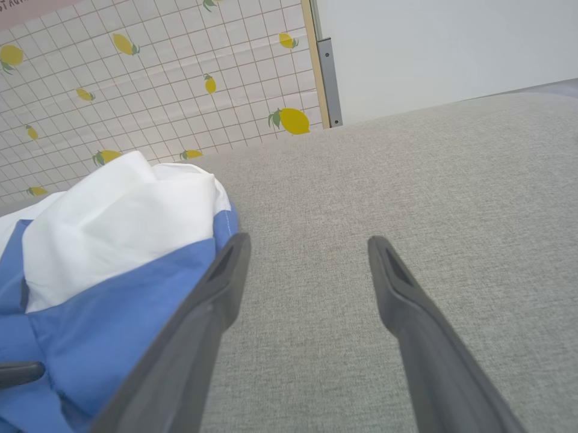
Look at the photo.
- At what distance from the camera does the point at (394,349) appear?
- 14.5cm from the camera.
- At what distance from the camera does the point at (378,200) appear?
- 23.2cm from the camera.
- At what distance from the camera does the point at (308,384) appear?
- 14.3cm from the camera.
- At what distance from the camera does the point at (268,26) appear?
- 70.4cm from the camera.
